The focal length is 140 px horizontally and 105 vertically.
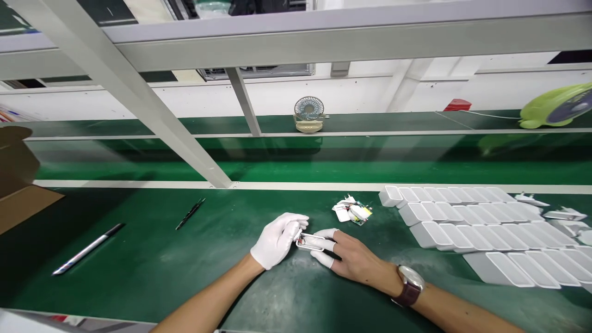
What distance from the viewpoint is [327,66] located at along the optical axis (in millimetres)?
1674

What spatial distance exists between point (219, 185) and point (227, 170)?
13.7 centimetres

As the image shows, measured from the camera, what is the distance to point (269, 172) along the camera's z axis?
55.7 centimetres

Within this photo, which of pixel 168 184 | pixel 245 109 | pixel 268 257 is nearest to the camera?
pixel 268 257

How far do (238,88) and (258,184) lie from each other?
52.1 cm

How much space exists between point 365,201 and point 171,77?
9.663 ft

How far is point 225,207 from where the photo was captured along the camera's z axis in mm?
436

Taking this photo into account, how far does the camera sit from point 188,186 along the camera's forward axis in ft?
1.714

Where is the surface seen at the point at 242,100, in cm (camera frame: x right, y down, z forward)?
(-24.2, -38.3, 62.3)

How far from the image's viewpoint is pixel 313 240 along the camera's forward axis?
291 millimetres

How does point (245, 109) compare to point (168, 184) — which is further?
point (245, 109)

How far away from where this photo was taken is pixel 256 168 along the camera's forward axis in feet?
1.926

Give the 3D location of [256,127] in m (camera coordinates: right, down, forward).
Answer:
(-0.220, -0.276, 0.750)

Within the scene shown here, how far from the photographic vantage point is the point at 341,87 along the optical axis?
188.0 centimetres

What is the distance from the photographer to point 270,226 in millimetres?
293

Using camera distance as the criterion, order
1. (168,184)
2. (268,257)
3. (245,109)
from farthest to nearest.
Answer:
1. (245,109)
2. (168,184)
3. (268,257)

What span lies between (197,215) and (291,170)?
34.8cm

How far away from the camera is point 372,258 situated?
0.266 metres

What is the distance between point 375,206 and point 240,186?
0.435 meters

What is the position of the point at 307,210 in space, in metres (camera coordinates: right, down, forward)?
(0.024, 0.161, 0.410)

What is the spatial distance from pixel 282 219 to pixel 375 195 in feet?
1.010
